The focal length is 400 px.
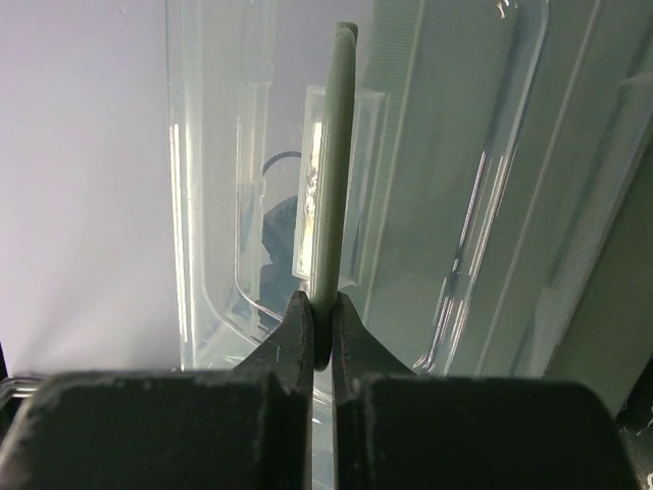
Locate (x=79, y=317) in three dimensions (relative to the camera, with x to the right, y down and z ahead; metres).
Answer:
(-0.560, 0.153, 0.882)

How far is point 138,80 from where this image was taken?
678mm

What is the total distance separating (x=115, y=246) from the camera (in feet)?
2.66

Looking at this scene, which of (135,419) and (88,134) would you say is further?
(88,134)

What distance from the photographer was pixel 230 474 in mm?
30

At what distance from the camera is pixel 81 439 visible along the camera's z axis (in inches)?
1.22

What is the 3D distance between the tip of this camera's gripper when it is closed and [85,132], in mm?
750

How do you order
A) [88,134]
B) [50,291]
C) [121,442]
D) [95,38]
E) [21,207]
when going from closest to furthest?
[121,442] < [95,38] < [88,134] < [21,207] < [50,291]

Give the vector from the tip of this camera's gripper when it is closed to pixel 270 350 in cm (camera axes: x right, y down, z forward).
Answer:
(-1.2, 0.3, -5.9)

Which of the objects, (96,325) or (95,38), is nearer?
(95,38)

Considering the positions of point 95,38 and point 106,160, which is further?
point 106,160

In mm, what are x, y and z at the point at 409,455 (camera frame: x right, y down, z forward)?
(6, 16, 30)

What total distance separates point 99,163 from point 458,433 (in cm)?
84.9

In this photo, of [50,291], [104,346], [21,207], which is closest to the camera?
[21,207]

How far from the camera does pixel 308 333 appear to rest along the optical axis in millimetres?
102

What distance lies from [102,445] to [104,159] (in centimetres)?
82.9

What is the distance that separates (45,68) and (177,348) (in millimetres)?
606

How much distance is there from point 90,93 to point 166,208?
0.23 metres

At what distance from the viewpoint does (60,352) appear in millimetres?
919

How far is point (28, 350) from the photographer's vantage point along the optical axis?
0.91 metres

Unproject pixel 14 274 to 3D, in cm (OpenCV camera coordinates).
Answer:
(-66.3, 5.2, 82.9)

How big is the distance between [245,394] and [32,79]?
86.5cm

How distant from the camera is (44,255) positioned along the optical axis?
2.671ft

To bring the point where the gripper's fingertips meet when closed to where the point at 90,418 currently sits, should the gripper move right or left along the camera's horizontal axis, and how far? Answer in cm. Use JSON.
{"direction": "left", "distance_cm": 1.8}

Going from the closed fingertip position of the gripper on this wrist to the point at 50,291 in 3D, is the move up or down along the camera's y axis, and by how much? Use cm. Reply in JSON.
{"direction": "down", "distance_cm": 7.1}

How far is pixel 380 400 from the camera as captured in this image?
34 mm

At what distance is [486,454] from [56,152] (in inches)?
34.87
